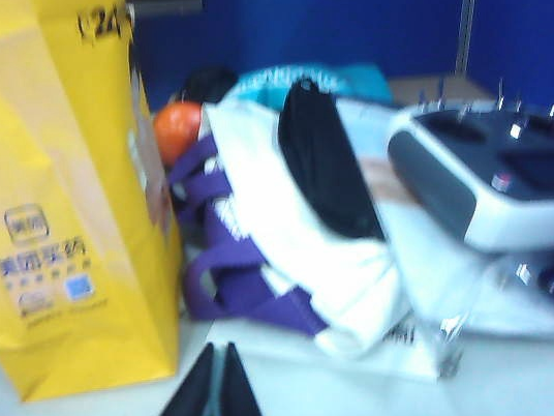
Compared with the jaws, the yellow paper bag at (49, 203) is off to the left.
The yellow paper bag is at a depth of 231 millimetres.
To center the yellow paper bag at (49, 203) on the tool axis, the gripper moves 99 millimetres left and 54 millimetres down.
